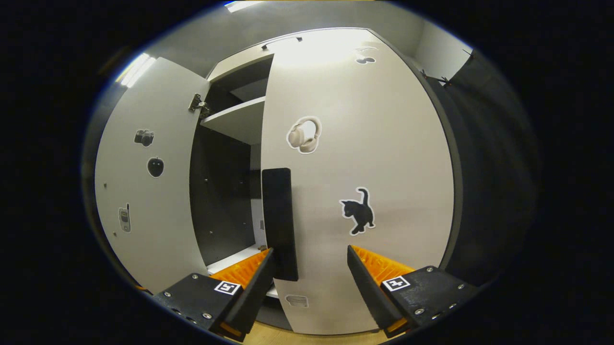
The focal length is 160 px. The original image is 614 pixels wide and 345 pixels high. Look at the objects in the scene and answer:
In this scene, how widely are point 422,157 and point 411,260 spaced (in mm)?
145

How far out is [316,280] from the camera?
15.9 cm

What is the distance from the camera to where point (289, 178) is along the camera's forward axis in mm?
145

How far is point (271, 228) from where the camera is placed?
0.142m

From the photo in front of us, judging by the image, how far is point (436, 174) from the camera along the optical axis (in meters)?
0.134

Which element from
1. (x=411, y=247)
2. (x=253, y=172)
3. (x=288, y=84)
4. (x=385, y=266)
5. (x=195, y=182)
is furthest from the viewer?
(x=253, y=172)

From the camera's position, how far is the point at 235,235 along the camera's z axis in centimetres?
45.5

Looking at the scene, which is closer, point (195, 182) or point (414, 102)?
point (414, 102)

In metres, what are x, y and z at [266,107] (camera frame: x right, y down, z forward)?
(-0.063, -0.118, 0.202)

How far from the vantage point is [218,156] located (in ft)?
1.346

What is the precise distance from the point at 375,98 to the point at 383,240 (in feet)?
0.649

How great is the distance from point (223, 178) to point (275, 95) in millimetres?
352

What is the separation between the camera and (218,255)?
347mm

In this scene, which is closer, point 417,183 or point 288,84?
point 417,183

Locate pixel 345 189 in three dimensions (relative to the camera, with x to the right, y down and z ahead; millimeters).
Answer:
(41, 17, 162)

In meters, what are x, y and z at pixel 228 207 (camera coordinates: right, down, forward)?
(-0.262, 0.117, 0.442)

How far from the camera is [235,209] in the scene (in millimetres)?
479

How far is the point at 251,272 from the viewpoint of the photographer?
0.304ft

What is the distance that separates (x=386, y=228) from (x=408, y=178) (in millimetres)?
69

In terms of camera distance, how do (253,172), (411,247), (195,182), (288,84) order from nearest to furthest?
(411,247) < (288,84) < (195,182) < (253,172)

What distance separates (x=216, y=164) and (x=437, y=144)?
0.513 meters

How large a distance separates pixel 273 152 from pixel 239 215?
0.417m

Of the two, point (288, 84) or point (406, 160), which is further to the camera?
point (288, 84)
